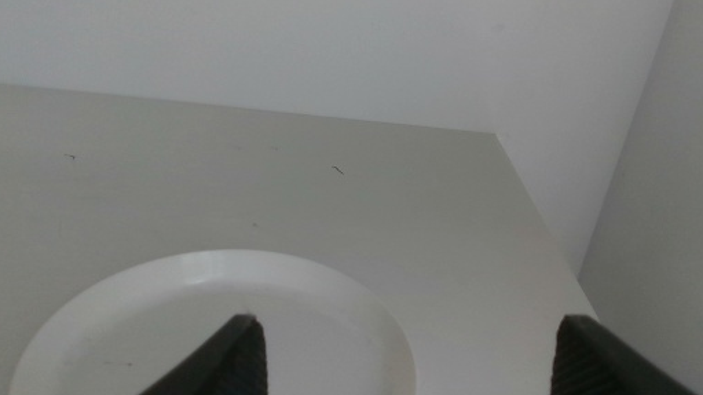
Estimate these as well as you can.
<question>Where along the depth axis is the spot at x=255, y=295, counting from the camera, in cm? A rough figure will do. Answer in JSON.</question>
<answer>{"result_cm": 38}</answer>
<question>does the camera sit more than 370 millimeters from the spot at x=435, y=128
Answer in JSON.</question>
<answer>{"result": true}</answer>
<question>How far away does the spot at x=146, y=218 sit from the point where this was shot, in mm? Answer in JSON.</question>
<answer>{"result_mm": 444}</answer>
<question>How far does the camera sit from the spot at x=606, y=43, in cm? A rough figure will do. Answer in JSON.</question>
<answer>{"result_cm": 61}</answer>
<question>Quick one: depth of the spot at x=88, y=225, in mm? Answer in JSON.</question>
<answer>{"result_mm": 429}</answer>
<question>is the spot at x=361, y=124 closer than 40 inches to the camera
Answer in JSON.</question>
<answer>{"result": true}</answer>
